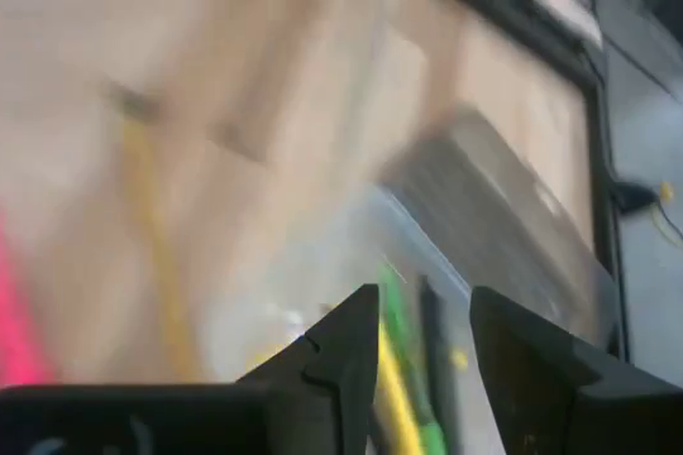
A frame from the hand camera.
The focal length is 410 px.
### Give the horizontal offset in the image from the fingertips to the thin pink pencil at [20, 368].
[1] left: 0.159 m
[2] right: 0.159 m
[1]

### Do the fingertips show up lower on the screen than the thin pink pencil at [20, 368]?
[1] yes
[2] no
[2]

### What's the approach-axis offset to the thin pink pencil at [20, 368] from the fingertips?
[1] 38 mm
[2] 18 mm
[1]

